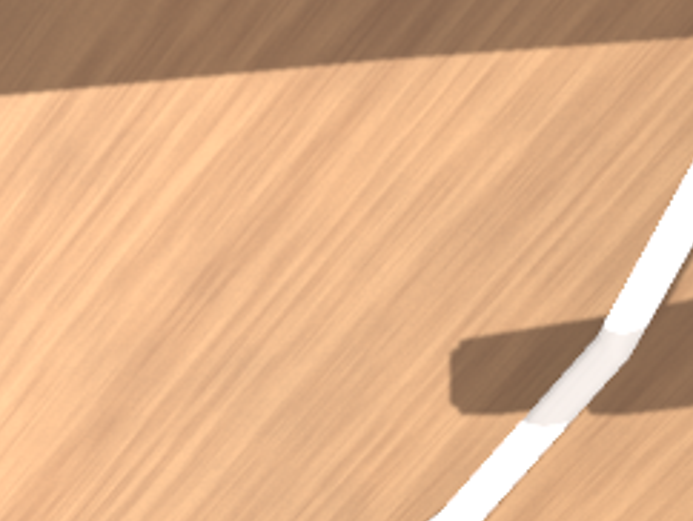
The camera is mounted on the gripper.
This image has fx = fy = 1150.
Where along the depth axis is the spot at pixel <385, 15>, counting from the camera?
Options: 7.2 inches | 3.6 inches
7.2 inches
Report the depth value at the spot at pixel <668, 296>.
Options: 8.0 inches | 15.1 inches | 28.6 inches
8.0 inches
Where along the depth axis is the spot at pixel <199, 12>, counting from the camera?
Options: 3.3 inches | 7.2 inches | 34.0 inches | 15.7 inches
7.2 inches
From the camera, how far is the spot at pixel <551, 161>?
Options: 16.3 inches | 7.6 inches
7.6 inches
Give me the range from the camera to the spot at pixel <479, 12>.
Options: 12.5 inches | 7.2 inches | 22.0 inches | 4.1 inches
7.2 inches
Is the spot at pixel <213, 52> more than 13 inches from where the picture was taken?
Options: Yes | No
No
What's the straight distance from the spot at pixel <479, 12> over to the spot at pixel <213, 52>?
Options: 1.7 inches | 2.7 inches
1.7 inches
